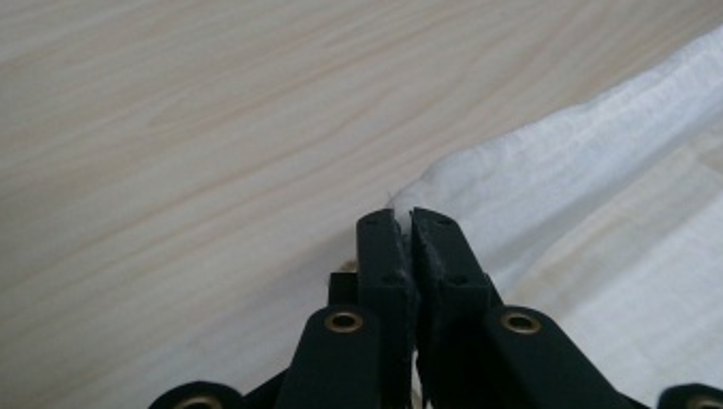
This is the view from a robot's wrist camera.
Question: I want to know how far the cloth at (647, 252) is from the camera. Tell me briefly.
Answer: The camera sees the cloth at (647, 252) at a depth of 182 mm.

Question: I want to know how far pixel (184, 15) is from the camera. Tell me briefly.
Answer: The camera sees pixel (184, 15) at a depth of 268 mm.

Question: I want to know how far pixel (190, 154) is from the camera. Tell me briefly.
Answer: The camera sees pixel (190, 154) at a depth of 211 mm.

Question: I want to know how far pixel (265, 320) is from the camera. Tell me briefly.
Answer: The camera sees pixel (265, 320) at a depth of 167 mm.

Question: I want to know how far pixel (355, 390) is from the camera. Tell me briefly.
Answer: The camera sees pixel (355, 390) at a depth of 58 mm.

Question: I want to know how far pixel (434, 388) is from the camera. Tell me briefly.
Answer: The camera sees pixel (434, 388) at a depth of 80 mm.

